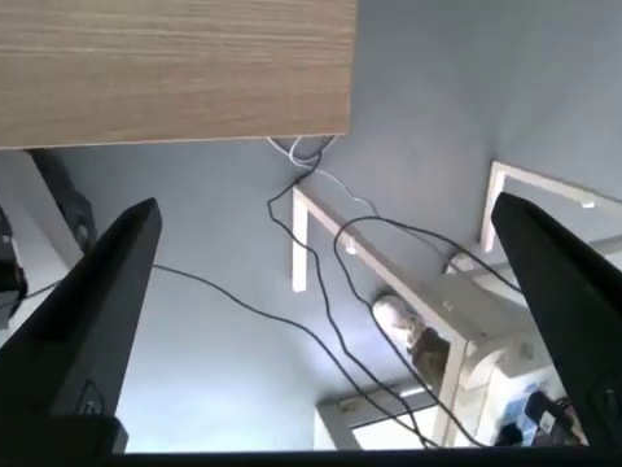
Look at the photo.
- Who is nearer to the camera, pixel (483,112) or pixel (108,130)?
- Pixel (108,130)
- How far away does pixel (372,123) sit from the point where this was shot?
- 133.9 centimeters
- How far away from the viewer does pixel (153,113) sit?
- 31.2 centimeters
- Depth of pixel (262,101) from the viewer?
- 34.0 centimeters
